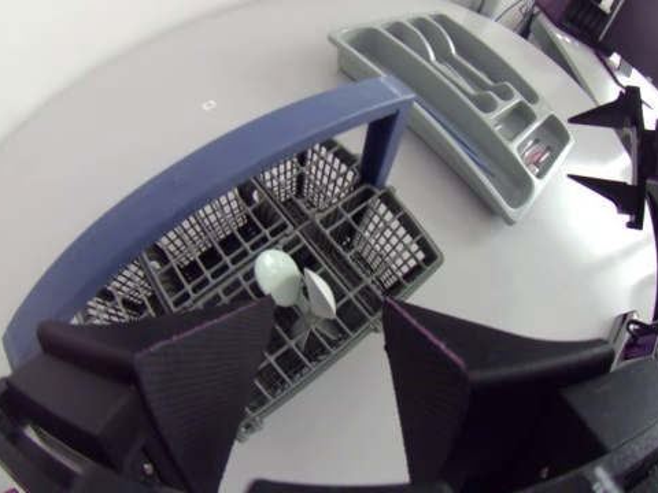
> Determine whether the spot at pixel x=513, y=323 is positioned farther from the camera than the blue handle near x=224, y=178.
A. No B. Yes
B. Yes
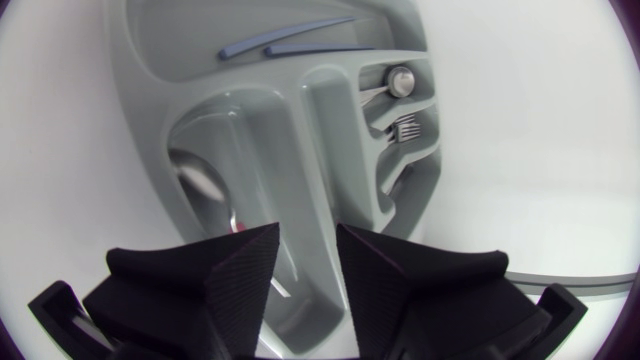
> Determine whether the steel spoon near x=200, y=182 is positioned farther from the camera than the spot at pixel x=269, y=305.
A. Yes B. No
B. No
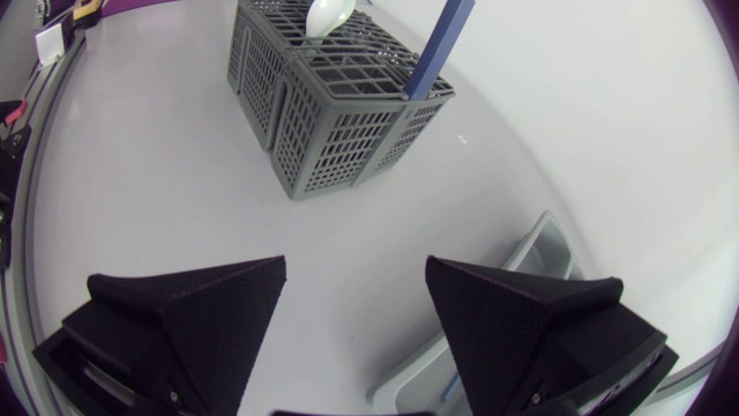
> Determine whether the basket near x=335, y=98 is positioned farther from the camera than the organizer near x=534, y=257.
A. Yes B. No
B. No
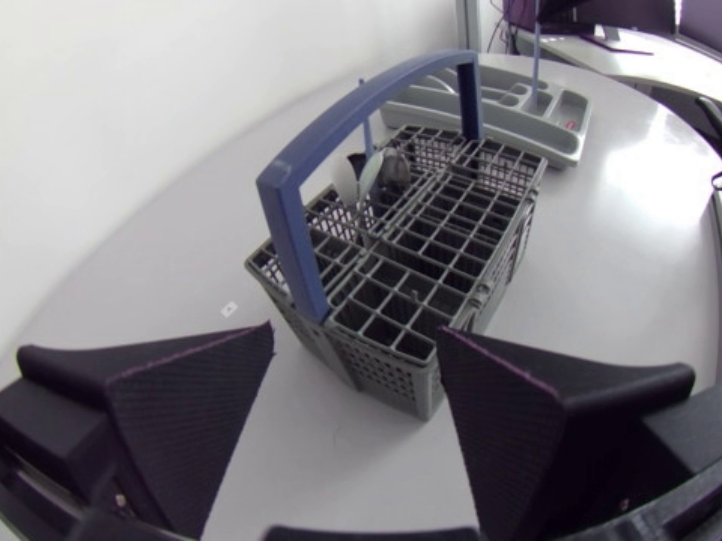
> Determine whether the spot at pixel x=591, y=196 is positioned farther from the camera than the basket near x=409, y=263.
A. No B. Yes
B. Yes
